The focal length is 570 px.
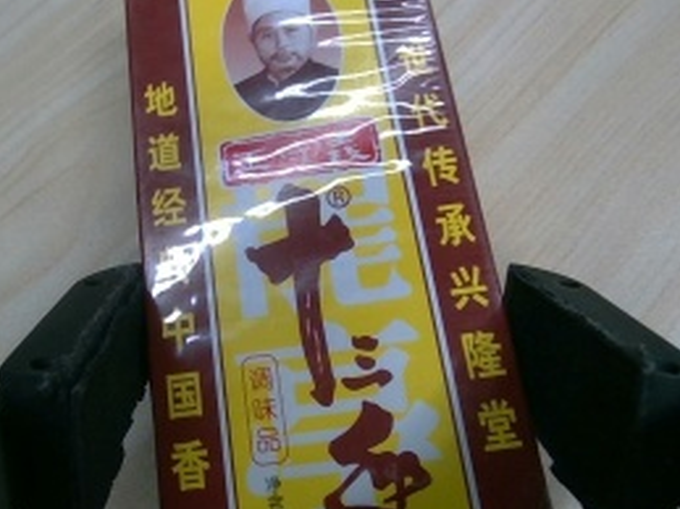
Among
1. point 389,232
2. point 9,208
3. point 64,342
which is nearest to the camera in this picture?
point 64,342

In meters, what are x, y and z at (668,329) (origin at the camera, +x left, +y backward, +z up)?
(-0.064, -0.119, -0.015)

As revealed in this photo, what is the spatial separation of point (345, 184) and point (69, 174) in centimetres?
7.5

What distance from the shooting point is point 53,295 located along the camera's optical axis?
0.118 meters

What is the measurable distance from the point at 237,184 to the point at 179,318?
22 mm

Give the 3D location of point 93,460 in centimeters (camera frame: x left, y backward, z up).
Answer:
(3.0, -6.5, -2.5)

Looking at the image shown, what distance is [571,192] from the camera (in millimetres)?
127

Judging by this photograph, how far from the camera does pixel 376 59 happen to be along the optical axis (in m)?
0.095

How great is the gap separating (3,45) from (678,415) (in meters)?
0.157

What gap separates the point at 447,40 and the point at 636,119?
0.045 m

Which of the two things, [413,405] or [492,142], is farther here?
[492,142]

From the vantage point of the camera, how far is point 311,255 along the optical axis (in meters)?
0.083

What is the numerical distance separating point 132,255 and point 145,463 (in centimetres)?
4.4

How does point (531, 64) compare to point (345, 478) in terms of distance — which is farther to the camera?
point (531, 64)

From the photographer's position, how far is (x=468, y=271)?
0.085 m

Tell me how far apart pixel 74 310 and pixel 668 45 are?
13.8 cm

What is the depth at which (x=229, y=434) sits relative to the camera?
0.245 feet

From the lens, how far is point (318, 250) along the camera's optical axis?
0.275ft

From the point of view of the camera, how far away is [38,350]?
0.063 m

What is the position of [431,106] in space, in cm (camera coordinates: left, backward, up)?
(-1.4, -9.3, 2.3)

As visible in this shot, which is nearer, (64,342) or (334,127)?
(64,342)

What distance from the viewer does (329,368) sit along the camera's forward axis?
0.257 feet

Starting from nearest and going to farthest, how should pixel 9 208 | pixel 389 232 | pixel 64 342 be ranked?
pixel 64 342
pixel 389 232
pixel 9 208
